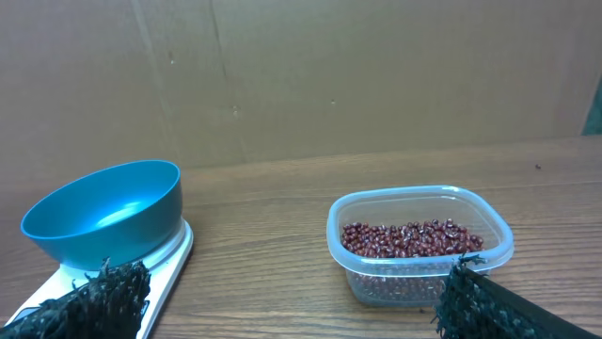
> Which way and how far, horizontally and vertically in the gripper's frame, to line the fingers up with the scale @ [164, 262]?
Left 6.2 inches and down 6.9 inches.
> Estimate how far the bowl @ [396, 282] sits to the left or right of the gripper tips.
Right 3.3 inches.
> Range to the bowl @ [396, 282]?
10.4 inches.
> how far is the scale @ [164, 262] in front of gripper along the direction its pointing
8.0 inches.
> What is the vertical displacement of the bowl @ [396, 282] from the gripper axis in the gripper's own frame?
Down 5.0 inches.
